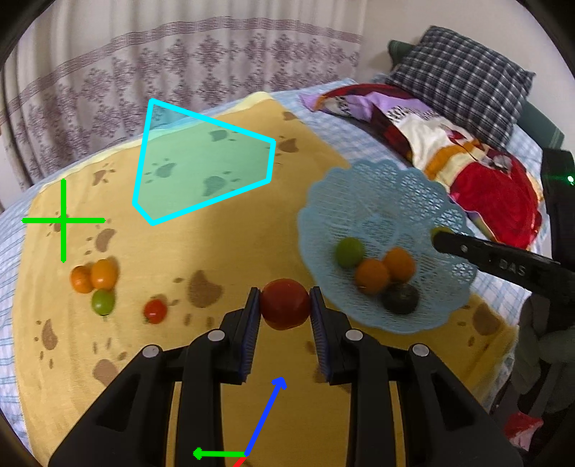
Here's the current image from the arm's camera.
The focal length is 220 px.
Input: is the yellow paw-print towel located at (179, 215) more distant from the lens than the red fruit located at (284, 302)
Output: yes
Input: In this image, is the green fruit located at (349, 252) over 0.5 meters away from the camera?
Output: no
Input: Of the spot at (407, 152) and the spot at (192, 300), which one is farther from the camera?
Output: The spot at (407, 152) lies farther out.
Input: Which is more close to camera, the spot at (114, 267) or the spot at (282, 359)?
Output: Looks like the spot at (282, 359).
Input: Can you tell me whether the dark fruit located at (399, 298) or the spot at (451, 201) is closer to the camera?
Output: That's the dark fruit located at (399, 298).
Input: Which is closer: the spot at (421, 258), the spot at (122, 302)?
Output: The spot at (122, 302) is closer to the camera.
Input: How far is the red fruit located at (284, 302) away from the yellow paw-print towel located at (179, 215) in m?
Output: That's roughly 0.228 meters.
